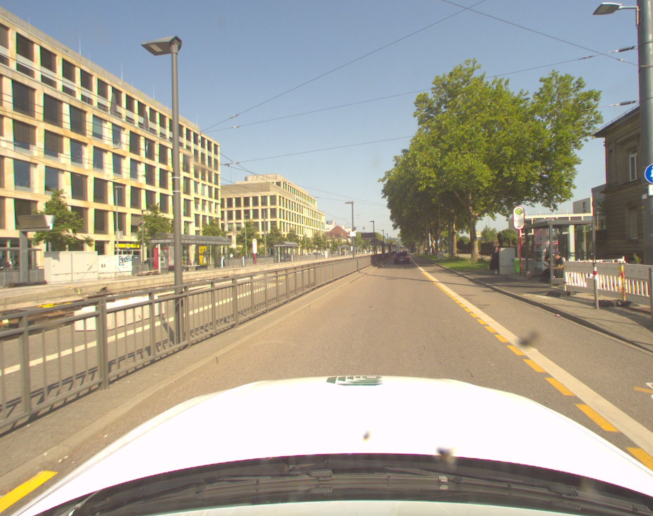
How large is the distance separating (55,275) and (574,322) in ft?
75.5

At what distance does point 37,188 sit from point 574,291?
4533 centimetres

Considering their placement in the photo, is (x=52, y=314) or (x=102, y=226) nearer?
(x=52, y=314)

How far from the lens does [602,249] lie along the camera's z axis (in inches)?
962

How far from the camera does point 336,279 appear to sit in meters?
16.3

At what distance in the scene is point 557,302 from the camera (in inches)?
350

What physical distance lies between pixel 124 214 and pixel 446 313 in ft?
160

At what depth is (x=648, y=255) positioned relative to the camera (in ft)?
64.1

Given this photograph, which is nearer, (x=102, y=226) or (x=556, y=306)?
(x=556, y=306)

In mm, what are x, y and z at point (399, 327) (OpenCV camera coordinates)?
(1522, 1372, 6767)

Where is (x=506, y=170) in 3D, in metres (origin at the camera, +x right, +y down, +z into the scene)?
(13.30, -6.34, 23.55)

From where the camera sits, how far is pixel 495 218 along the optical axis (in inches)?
1637

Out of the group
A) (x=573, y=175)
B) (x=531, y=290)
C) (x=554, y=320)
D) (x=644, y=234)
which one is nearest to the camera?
(x=554, y=320)

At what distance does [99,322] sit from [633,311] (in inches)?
453

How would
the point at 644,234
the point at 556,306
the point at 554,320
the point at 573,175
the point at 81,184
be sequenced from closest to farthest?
the point at 554,320 < the point at 556,306 < the point at 644,234 < the point at 573,175 < the point at 81,184

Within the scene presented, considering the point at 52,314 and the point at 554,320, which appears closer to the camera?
the point at 554,320

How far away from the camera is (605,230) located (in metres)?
24.1

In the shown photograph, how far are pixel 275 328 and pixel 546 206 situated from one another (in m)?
36.3

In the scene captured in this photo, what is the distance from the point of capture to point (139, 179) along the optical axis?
160 ft

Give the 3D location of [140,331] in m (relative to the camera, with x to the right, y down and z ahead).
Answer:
(-3.59, 1.41, 6.94)

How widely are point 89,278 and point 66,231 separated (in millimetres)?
14198

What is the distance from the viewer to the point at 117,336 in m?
6.52

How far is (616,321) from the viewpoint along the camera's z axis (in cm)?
641
